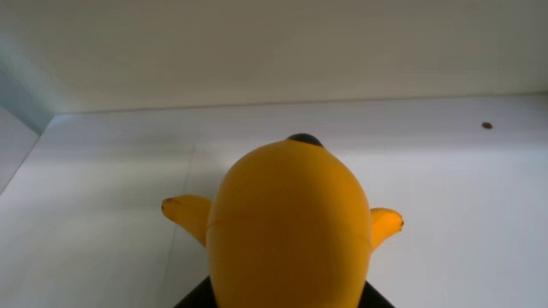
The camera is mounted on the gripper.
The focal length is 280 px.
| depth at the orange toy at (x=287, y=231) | 68 millimeters |
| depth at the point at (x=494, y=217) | 182 millimeters |
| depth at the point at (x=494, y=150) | 211 millimeters |
